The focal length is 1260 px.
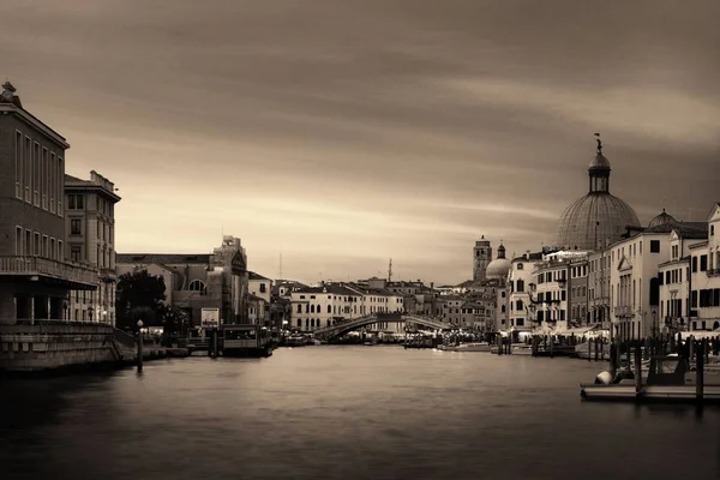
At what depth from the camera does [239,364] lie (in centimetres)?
7525

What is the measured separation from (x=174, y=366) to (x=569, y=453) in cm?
4252

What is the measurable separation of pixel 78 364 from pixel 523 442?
2800cm

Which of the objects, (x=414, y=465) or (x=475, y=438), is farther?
(x=475, y=438)

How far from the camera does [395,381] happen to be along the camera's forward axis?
56.1 metres

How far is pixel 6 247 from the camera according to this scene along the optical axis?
166ft

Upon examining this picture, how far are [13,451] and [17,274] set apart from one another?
21.4 meters

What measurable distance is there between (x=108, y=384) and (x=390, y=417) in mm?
15788

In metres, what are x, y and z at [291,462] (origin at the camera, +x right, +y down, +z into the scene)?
(-1.45, 4.67, 26.47)

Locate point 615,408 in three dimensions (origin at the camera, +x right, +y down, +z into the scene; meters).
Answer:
(7.64, 5.05, 37.84)

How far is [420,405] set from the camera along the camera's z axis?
4116cm

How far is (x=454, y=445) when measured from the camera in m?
29.5

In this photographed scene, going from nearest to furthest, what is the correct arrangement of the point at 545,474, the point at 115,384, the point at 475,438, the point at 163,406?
the point at 545,474 < the point at 475,438 < the point at 163,406 < the point at 115,384

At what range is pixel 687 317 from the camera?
7350 cm

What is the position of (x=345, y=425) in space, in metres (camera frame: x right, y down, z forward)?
(-0.40, 4.98, 33.94)

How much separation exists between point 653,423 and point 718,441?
392 centimetres

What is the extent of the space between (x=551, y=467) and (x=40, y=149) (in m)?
35.9

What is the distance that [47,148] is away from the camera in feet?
188

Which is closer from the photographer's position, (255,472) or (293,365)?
(255,472)

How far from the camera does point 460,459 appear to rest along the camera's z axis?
27250 millimetres

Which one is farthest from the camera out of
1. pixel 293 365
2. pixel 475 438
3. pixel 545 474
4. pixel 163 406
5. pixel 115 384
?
pixel 293 365

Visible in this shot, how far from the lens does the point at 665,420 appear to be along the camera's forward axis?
34.5 metres

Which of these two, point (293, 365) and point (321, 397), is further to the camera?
point (293, 365)
